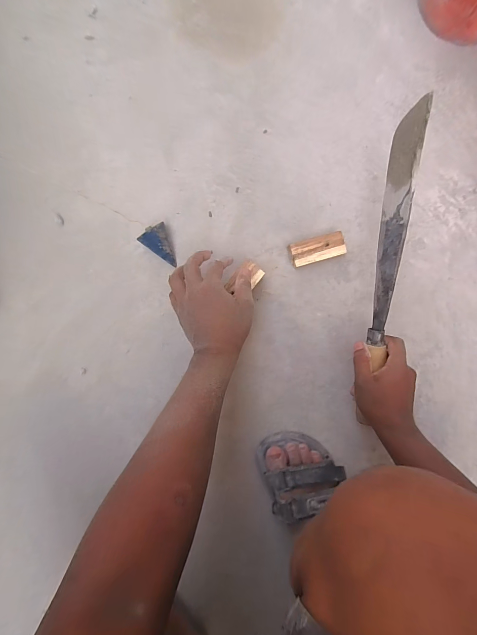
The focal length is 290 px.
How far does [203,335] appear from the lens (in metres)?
0.343

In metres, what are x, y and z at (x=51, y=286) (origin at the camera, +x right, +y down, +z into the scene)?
(-0.295, -0.048, 0.464)

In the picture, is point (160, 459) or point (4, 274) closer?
point (160, 459)

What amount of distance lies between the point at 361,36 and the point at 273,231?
33.4 cm

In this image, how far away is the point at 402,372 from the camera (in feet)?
1.249

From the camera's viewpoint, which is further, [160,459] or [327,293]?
[327,293]

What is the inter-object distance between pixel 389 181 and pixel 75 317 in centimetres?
49.8

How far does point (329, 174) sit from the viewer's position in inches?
18.30

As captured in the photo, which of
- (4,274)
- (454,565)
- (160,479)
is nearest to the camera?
(454,565)

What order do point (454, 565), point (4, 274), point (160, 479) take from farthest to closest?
point (4, 274), point (160, 479), point (454, 565)

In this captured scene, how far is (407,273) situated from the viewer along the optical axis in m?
0.471

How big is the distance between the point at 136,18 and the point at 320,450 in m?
0.725

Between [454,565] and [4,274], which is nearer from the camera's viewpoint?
[454,565]

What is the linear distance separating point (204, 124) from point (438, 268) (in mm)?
437

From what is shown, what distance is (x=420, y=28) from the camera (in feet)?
1.505

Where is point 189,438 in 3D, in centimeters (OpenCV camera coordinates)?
(-4.8, 11.8, 28.6)

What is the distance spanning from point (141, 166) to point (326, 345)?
407 millimetres

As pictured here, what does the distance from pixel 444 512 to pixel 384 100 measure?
55.8 centimetres

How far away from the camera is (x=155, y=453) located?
0.279 meters

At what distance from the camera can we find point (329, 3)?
460 mm

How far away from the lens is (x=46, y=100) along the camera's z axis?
0.465 meters

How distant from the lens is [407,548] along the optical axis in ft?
0.426

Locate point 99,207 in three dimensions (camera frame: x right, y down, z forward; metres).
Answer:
(-0.220, -0.175, 0.466)
